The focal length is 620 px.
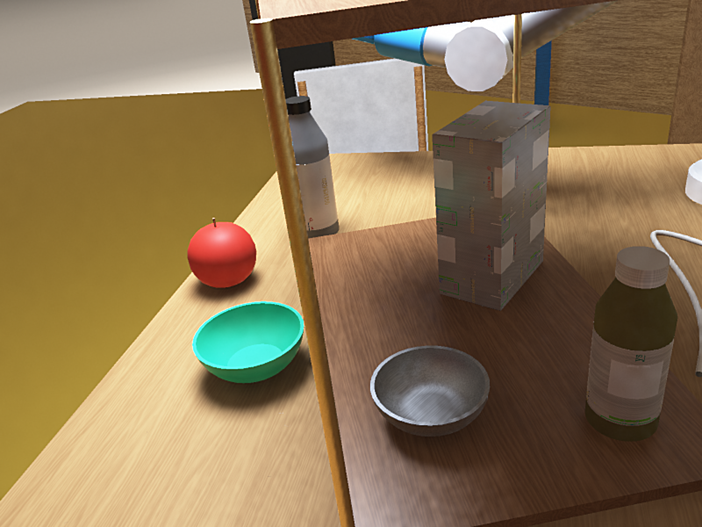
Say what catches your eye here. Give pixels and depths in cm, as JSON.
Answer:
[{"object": "box", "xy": [490, 200], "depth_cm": 53.0}, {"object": "bowl", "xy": [249, 341], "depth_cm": 58.9}, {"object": "bottle", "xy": [312, 169], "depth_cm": 72.3}]

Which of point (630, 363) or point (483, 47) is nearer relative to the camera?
point (630, 363)

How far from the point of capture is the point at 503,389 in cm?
48.9

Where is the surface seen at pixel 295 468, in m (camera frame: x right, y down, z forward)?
(-0.041, 0.150, 0.457)

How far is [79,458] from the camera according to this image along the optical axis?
49.0cm

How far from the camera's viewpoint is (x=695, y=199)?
738 millimetres

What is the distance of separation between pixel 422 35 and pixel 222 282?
38.1 cm

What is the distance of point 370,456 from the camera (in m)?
0.445

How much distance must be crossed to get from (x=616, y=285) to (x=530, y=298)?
0.198 m

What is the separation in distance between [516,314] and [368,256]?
0.191m

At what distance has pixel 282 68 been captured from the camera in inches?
111.74

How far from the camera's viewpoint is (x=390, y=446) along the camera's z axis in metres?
0.450

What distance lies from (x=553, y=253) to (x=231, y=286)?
35.2 centimetres

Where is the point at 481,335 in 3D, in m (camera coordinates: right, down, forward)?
(0.116, 0.063, 0.552)

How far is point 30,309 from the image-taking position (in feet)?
8.432

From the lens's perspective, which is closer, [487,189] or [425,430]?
[425,430]

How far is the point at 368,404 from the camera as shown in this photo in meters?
0.491
